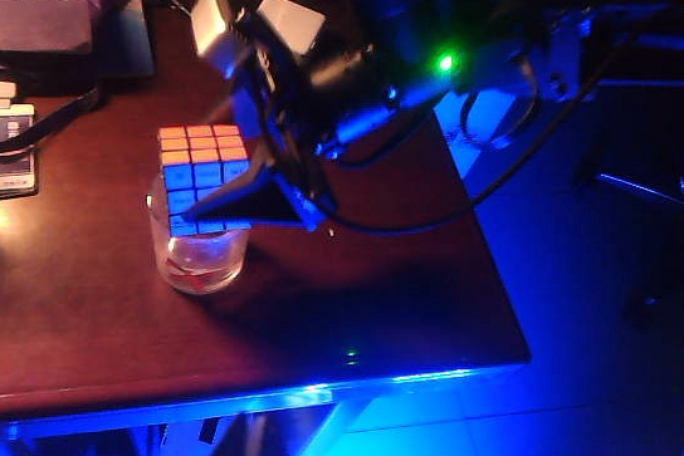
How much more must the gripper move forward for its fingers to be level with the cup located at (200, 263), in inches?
Approx. 11.6 inches.
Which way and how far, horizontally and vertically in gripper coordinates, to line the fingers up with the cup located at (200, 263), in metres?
0.078 metres to the left / 0.181 metres down.
